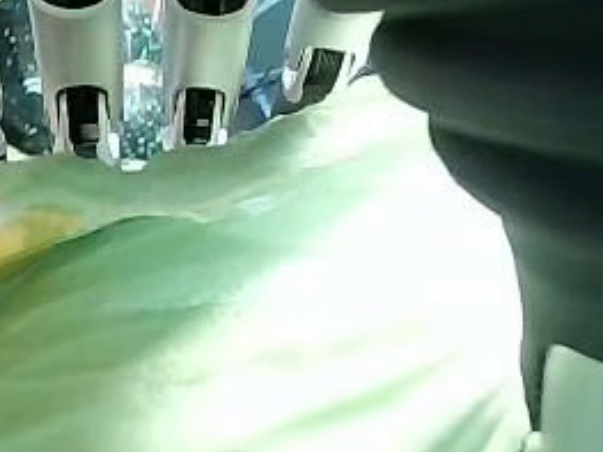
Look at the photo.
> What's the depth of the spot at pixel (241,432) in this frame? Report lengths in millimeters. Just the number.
122
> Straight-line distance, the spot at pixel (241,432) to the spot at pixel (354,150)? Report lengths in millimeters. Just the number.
70
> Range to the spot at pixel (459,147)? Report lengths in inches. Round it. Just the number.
3
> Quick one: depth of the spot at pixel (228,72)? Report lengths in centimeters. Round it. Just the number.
16
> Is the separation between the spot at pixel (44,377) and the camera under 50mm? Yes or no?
no
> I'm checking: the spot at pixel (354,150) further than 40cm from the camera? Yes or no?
no
